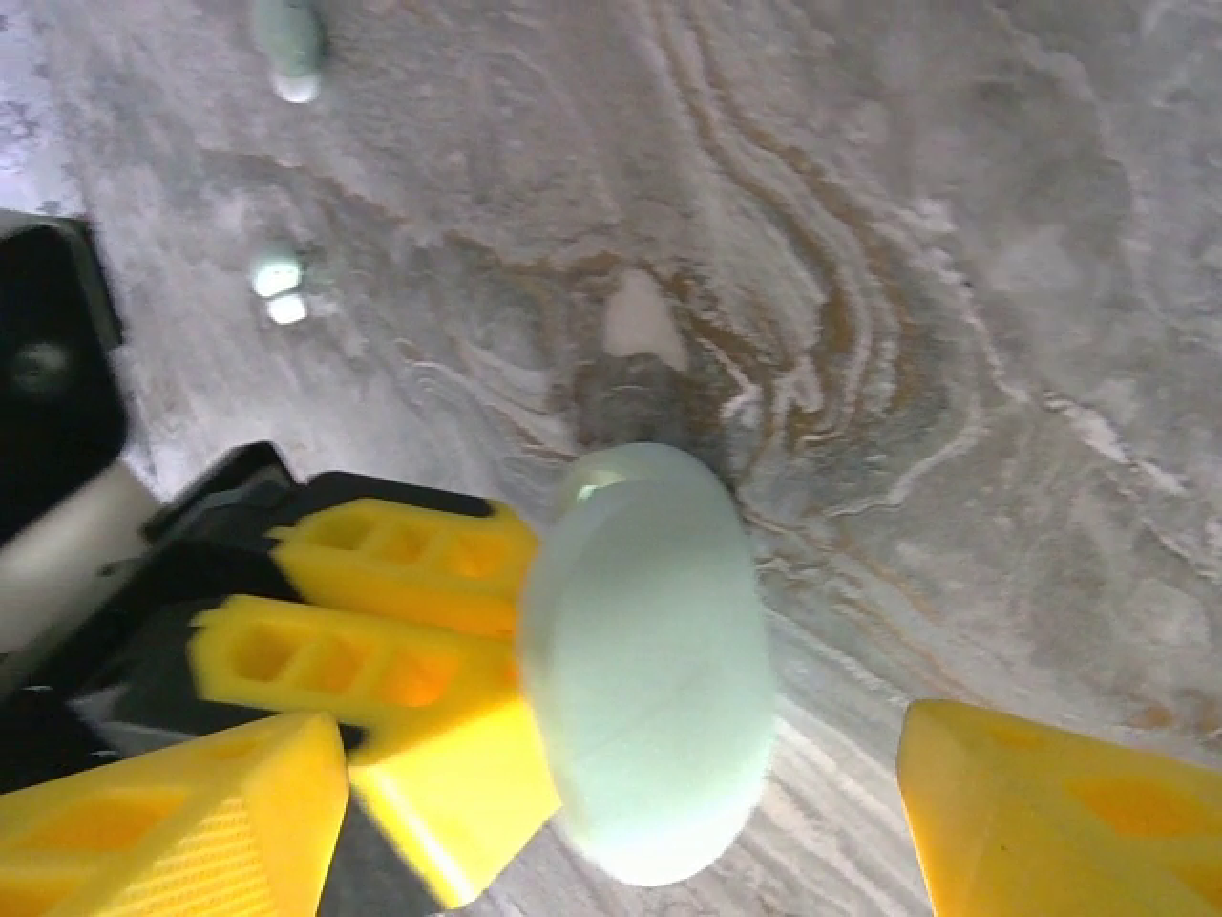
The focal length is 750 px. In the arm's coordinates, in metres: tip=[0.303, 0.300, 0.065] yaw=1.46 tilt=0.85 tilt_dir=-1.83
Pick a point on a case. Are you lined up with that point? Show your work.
Case: pixel (650, 660)
Spot straight below the gripper: (726, 676)
Gap right in the image ≈ -0.007 m
Gap up in the image ≈ 0.004 m
Image right, in the arm's axes = (cos(yaw), sin(yaw)) = (cos(1.46), sin(1.46)) = (0.111, 0.994)
Image up, in the arm's axes = (-sin(yaw), cos(yaw)) = (-0.994, 0.111)
Move = gap right × image right + gap up × image up = -0.007 × (0.111, 0.994) + 0.004 × (-0.994, 0.111) = (-0.005, -0.007) m
Goal = tip + move = (0.303, 0.300) + (-0.005, -0.007) = (0.298, 0.293) m
Length of the move = √((-0.005)² + (-0.007)²) = 0.009 m
Lined up (within 0.02 m)? 0.009 < 0.02, so yes
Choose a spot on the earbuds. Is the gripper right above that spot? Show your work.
Earbuds: pixel (279, 291)
Spot straight below the gripper: (726, 676)
Gap right in the image ≈ -0.209 m
Gap up in the image ≈ 0.038 m
Image right, in the arm's axes = (cos(yaw), sin(yaw)) = (cos(1.46), sin(1.46)) = (0.111, 0.994)
Image up, in the arm's axes = (-sin(yaw), cos(yaw)) = (-0.994, 0.111)
Move = gap right × image right + gap up × image up = -0.209 × (0.111, 0.994) + 0.038 × (-0.994, 0.111) = (-0.061, -0.204) m
Goal = tip + move = (0.303, 0.300) + (-0.061, -0.204) = (0.242, 0.096) m
Length of the move = √((-0.061)² + (-0.204)²) = 0.213 m
Lined up (within 0.02 m)? 0.213 ≥ 0.02, so no
